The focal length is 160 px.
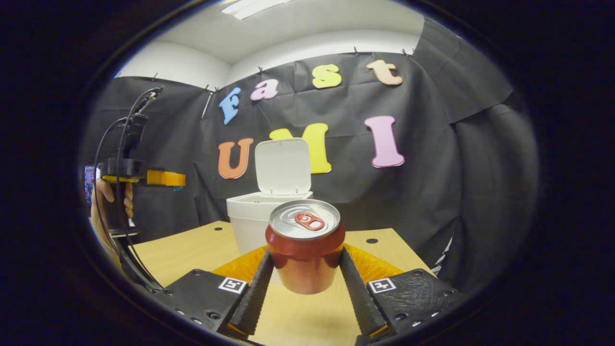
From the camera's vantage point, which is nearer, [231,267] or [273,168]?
[231,267]

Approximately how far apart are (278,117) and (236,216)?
75.3cm

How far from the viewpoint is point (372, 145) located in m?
0.679

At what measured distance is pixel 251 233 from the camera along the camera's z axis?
0.318 meters

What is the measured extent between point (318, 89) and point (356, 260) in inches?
38.55

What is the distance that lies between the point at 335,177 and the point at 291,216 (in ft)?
2.167

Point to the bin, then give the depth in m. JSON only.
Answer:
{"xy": [250, 219], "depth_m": 0.313}

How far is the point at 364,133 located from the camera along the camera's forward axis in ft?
2.292

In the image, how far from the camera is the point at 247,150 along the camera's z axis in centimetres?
91.1

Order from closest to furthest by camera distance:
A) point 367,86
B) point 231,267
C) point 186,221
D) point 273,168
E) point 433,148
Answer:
1. point 231,267
2. point 273,168
3. point 433,148
4. point 367,86
5. point 186,221

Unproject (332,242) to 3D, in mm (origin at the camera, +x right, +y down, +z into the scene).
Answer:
(16, 52, 99)

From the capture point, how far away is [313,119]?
79.7 cm

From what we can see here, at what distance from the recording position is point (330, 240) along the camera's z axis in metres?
0.099

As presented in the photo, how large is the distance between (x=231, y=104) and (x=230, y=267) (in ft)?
4.263

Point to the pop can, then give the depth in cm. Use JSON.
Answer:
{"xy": [305, 252], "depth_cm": 9.2}

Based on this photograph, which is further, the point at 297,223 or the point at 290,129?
the point at 290,129

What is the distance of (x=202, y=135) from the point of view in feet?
3.283

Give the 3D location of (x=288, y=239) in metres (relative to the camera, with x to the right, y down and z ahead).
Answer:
(-0.014, 0.046, 0.095)

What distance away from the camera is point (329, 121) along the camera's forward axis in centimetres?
77.0
